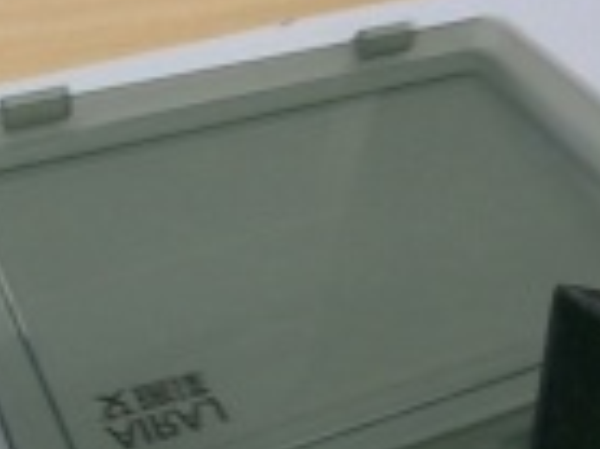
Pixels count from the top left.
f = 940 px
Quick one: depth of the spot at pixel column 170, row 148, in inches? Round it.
11in
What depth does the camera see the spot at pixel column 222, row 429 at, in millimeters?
217mm
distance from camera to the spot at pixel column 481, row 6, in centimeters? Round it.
35cm
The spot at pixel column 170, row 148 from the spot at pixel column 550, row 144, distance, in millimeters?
119mm
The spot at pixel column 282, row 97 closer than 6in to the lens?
no
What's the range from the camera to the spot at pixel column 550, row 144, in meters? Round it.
0.31m
